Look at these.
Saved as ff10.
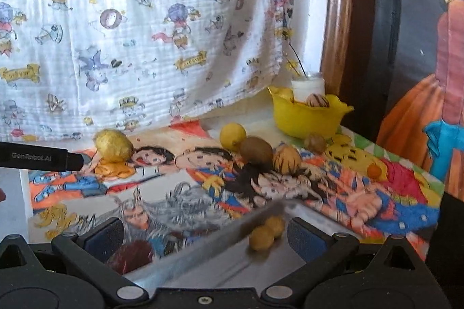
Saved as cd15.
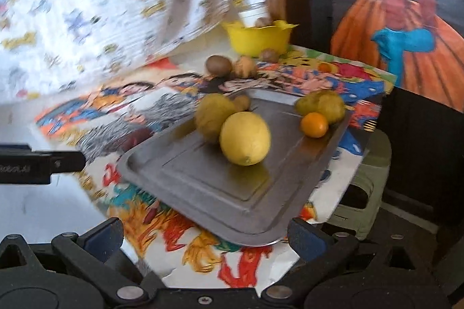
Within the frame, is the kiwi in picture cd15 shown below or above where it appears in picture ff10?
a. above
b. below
a.
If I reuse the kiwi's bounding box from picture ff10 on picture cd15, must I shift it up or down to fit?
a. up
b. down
a.
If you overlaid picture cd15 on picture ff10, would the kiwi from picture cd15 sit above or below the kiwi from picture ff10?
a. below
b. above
b.
